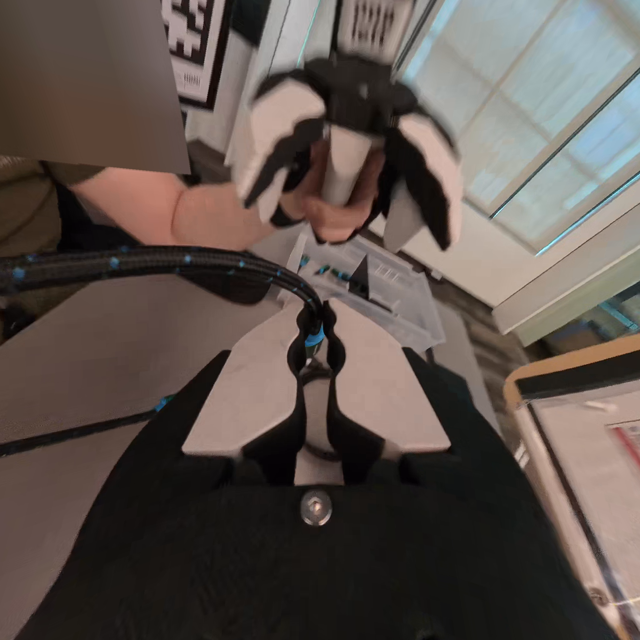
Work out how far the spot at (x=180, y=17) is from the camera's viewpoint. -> The estimated depth of the spot at (x=180, y=17) from the camera is 58 centimetres.
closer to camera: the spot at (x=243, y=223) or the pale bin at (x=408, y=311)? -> Between the pale bin at (x=408, y=311) and the spot at (x=243, y=223), the nearer to the camera turns out to be the spot at (x=243, y=223).
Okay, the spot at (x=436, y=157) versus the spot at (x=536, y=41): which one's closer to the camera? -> Between the spot at (x=436, y=157) and the spot at (x=536, y=41), the lens is nearest to the spot at (x=436, y=157).
